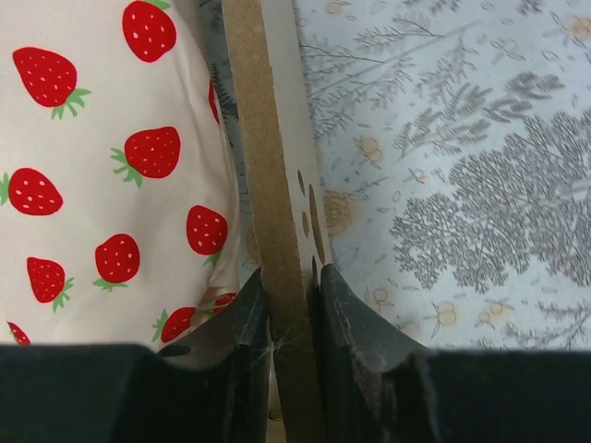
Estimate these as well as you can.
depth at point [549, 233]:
24.2 cm
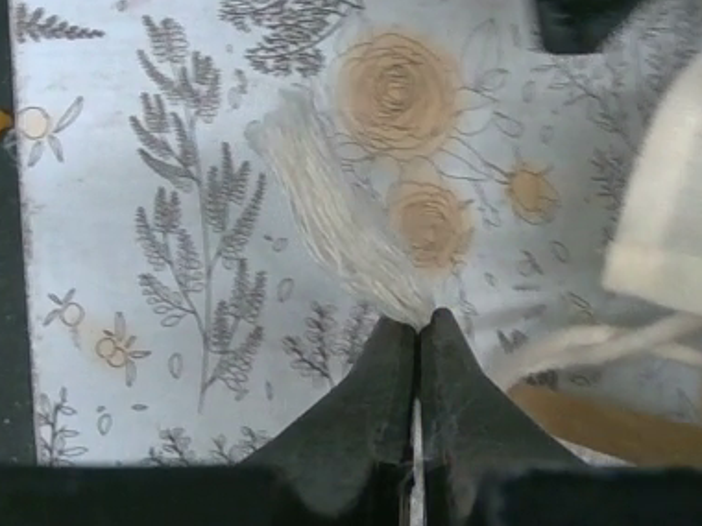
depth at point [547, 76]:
26.3 cm
